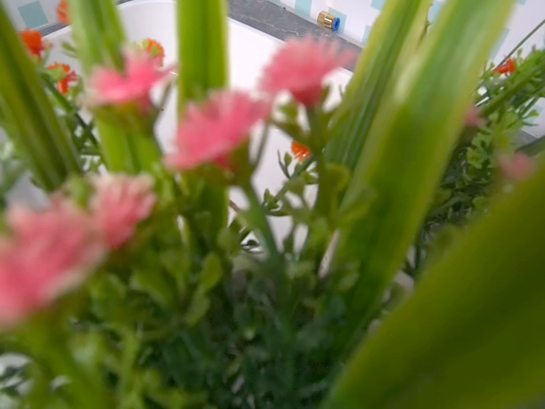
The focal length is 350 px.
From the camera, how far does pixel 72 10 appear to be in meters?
0.075

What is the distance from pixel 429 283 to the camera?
48 mm

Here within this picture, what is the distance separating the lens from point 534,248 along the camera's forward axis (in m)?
0.041

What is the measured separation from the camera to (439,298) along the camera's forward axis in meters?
0.047

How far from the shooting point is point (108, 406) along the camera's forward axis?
6.3 cm

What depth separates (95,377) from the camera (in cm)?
6.1

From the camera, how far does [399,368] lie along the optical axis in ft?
0.179

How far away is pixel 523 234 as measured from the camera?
0.041 m

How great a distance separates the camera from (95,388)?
0.060 meters
